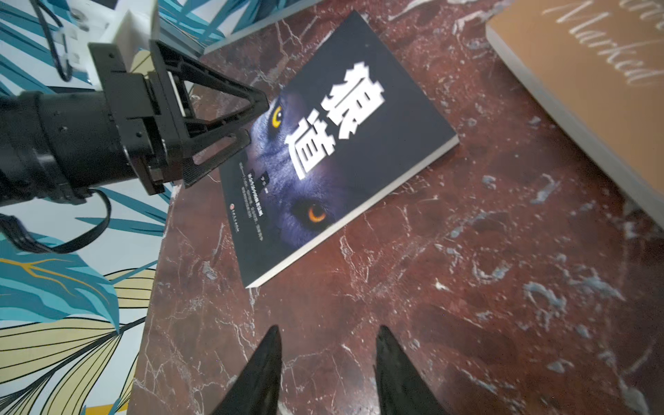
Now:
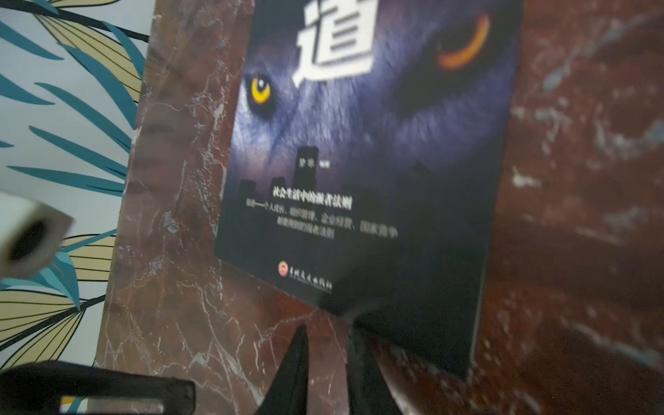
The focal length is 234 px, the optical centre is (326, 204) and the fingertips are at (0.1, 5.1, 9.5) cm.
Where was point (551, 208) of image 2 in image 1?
[453, 304]
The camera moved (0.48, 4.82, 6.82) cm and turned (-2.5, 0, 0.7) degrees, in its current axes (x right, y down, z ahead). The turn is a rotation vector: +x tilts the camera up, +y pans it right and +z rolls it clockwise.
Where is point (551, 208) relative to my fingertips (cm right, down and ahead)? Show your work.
Match in image 1: (453, 304)
Lens distortion: small
Without the rotation = (453, 304) rotated by (2.5, 0, -0.7) degrees = (452, 291)
Shift in x = 452 - 551 = -99 px
Pixels from centre = 452 - 326 = 126 px
Depth = (focal length * move right - pixels from centre * move ahead) / shift = (234 * 0.48 - 126 * 6.82) / (-99) = (112.32 - 859.32) / (-99) = -747 / (-99) = 7.5 cm
Right of the camera = (x - centre x) * depth / focal length = (551 - 326) * 7.5 / 234 = 7.2 cm
Down from the camera = (y - centre y) * depth / focal length = (208 - 204) * 7.5 / 234 = 0.1 cm
Offset = (right, down, depth) - fingertips = (7.2, 0.1, 7.5) - (0.1, 5.1, 9.5) = (7.1, -5.0, -2.0) cm
Is that point where the fingertips would close? no
